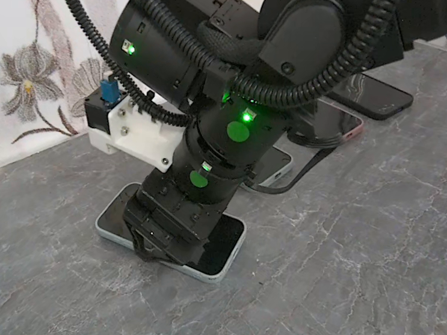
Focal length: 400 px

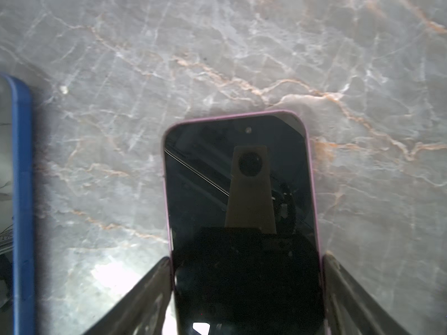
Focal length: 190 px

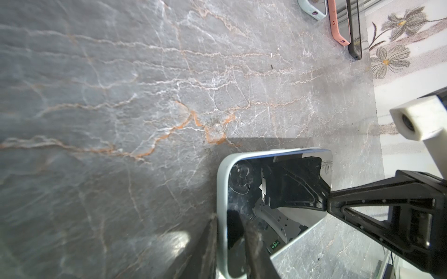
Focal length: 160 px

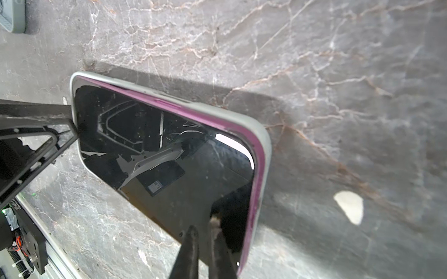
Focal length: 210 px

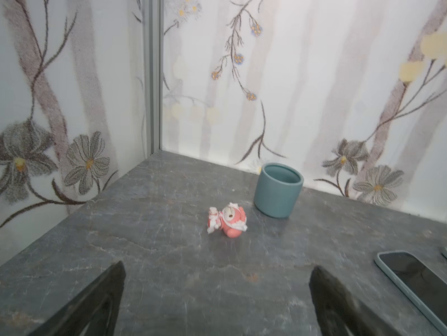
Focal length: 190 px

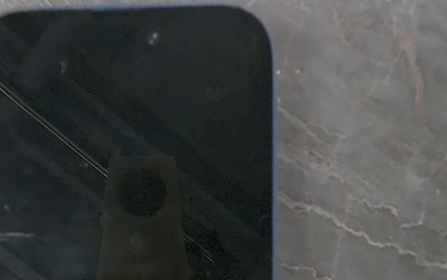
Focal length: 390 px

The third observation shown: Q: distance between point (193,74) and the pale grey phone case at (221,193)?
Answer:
approximately 7.2 cm
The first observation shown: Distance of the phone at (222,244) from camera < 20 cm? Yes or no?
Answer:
no
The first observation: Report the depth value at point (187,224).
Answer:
approximately 31.7 cm
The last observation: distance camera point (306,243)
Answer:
approximately 13.0 cm
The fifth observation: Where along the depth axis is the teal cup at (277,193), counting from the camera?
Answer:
approximately 32.4 cm
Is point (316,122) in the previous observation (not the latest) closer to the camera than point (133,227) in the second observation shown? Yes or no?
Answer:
no
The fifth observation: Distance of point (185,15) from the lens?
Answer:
approximately 41.4 cm
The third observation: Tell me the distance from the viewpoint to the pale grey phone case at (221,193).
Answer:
approximately 9.3 cm
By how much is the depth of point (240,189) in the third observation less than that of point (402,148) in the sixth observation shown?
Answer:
4.1 cm
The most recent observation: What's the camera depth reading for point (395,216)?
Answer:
approximately 13.8 cm
